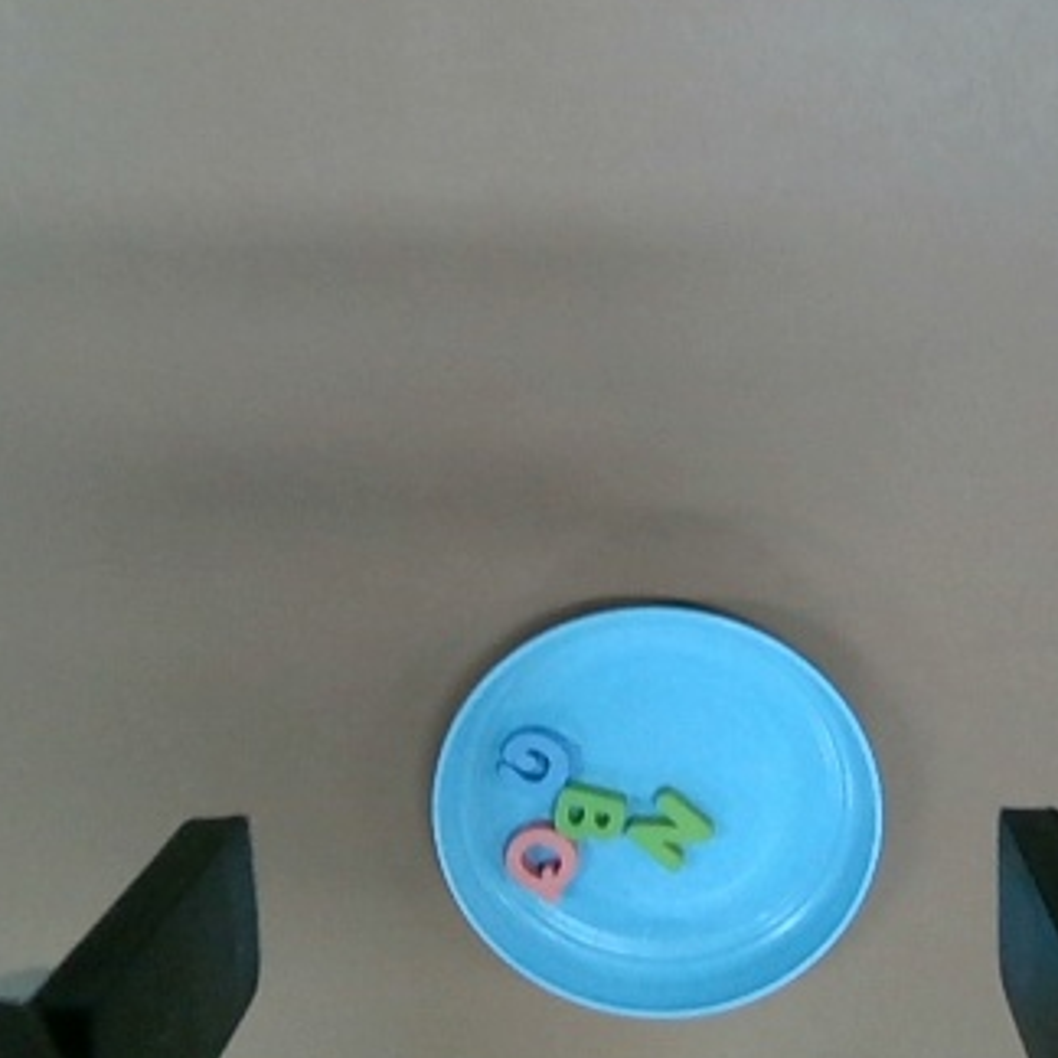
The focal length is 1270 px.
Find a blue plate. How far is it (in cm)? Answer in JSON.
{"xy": [654, 778], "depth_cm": 57.1}
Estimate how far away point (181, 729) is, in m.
0.575
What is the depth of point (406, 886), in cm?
58.8
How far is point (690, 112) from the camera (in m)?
0.518
